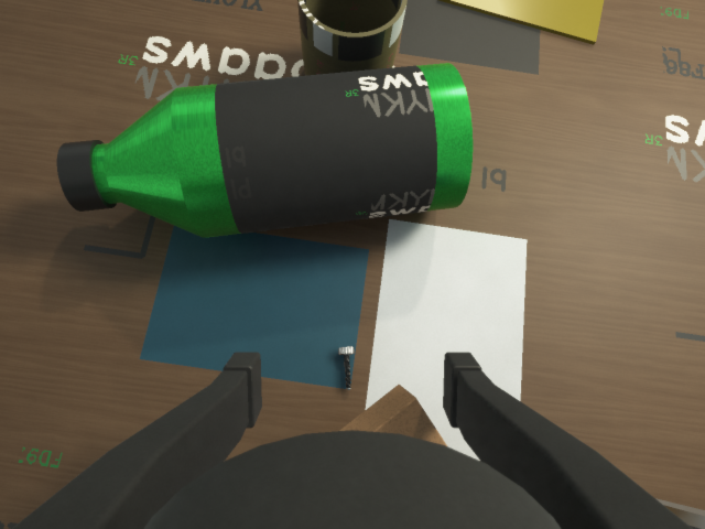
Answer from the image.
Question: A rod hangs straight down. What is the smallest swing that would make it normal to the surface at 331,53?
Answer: 90°

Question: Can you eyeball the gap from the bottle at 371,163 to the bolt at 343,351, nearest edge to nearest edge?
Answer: 5.8 cm

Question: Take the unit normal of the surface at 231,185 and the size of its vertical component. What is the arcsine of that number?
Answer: 44°

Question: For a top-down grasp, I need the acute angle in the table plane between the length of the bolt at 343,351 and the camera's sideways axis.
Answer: 86°

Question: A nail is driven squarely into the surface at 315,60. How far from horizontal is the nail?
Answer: 1°

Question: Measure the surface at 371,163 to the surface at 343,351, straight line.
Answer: 8.7 cm

